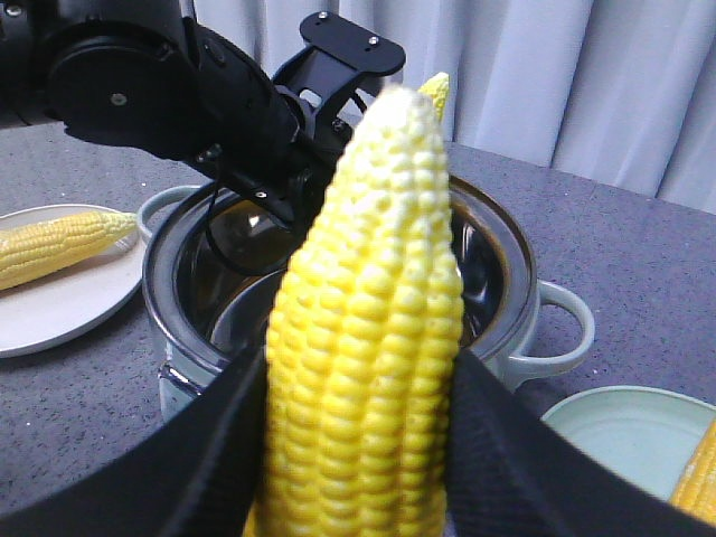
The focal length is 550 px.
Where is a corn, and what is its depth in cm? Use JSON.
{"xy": [364, 332], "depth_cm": 10.1}
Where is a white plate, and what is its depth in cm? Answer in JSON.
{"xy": [46, 312], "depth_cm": 46.6}
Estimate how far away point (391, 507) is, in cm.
10.3
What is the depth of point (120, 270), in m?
0.514
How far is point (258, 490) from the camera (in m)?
0.106
